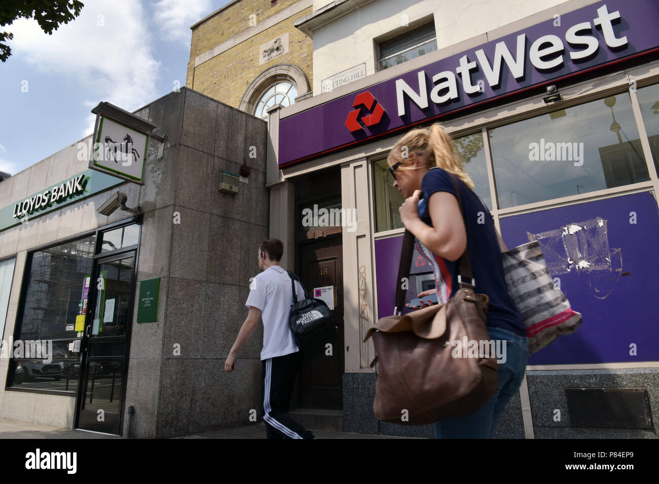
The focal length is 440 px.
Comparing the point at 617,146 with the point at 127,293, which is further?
the point at 127,293

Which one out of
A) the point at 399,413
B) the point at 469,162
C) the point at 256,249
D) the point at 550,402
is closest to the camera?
the point at 399,413

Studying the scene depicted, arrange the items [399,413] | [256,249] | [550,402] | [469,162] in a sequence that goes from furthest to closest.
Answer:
1. [256,249]
2. [469,162]
3. [550,402]
4. [399,413]

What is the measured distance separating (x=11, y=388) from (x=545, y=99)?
10631 mm

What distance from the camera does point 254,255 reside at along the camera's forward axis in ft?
24.3

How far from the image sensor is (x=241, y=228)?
7281 mm

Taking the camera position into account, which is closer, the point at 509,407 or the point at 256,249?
the point at 509,407

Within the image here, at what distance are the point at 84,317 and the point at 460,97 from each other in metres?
6.93

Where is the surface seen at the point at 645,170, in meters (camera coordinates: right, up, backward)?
(3.47, 0.78, -4.79)

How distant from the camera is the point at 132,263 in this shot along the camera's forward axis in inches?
266

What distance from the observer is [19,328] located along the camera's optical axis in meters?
9.12

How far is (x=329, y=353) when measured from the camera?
22.1 ft

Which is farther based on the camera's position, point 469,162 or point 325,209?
point 325,209

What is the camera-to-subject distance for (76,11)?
260 inches

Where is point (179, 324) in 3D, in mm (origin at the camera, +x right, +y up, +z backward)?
(-2081, -1151, -6062)

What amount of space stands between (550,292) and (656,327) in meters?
3.57

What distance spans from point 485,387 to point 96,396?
702cm

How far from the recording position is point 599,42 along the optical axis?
5.09m

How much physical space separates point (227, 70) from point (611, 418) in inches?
502

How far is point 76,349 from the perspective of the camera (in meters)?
7.43

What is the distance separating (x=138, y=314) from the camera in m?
6.27

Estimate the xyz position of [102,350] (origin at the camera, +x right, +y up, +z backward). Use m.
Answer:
(-3.58, -1.71, -6.88)
